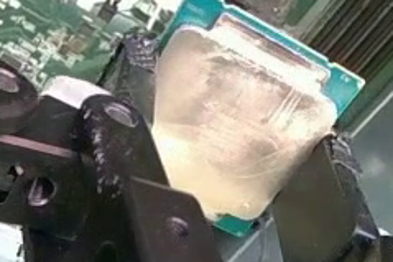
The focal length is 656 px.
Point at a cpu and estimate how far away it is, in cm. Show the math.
Location: (237, 122)
Endpoints: (155, 71), (302, 160)
Apparent span = √((302 − 155)² + (160 − 71)²) = 172 px
Physical span ≈ 4.0 cm
Distance from the camera = focal length × physical span / apparent span = 656 × 4.0 / 172 = 15.3 cm
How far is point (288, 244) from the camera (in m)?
0.144
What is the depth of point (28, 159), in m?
0.102
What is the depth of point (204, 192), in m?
0.157
